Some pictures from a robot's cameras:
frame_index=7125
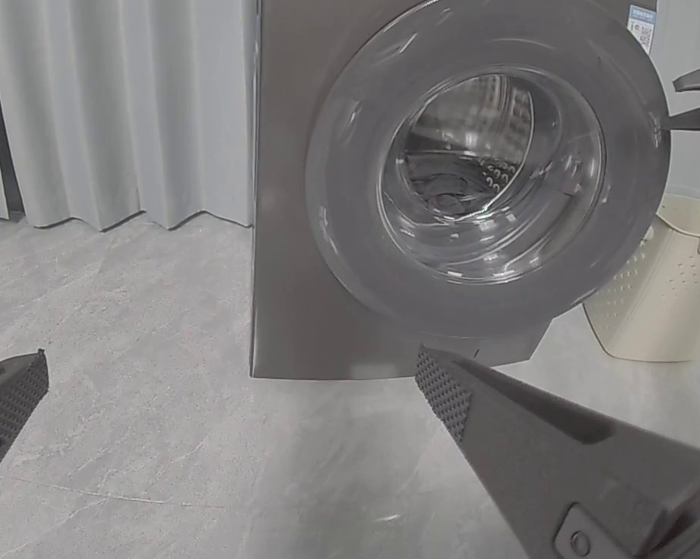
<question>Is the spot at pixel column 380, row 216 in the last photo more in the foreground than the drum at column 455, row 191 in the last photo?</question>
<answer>Yes.</answer>
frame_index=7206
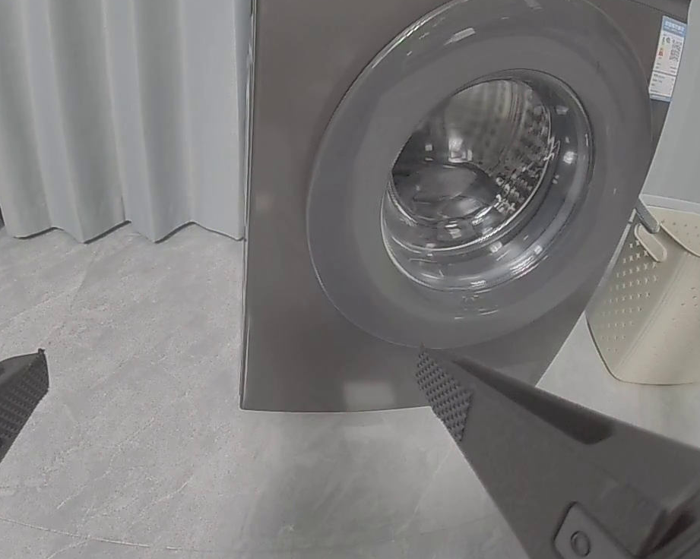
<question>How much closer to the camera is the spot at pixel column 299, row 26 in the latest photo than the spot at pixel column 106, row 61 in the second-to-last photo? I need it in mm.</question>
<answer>428 mm.</answer>
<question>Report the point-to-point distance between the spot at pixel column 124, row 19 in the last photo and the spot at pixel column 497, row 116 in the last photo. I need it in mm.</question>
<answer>760 mm.</answer>
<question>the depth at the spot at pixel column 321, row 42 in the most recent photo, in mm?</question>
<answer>329 mm.</answer>
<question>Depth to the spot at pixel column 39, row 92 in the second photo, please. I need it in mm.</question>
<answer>655 mm.</answer>
